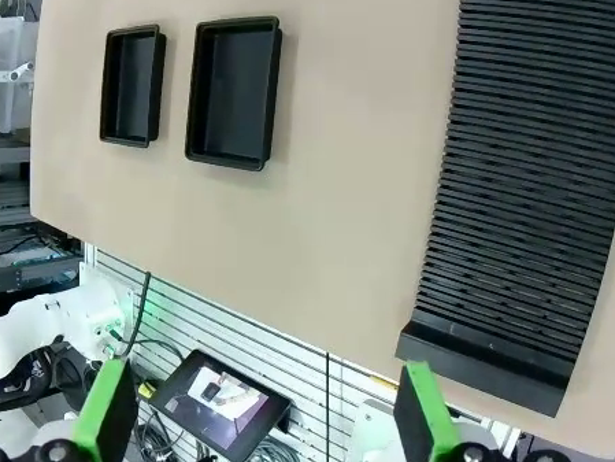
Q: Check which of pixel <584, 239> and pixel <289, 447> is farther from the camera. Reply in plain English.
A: Out of pixel <584, 239> and pixel <289, 447>, the one further from the camera is pixel <289, 447>.
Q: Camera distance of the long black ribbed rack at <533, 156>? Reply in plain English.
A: Relative to the camera, the long black ribbed rack at <533, 156> sits at a depth of 42 cm.
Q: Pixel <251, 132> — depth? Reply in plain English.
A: Pixel <251, 132> appears at a camera distance of 63 cm.
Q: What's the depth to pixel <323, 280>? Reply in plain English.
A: The depth of pixel <323, 280> is 59 cm.
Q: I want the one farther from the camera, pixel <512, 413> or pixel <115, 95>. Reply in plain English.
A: From the camera's viewpoint, the farther of pixel <512, 413> and pixel <115, 95> is pixel <115, 95>.
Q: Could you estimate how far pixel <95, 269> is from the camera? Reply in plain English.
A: Measured from the camera, pixel <95, 269> is 112 cm away.
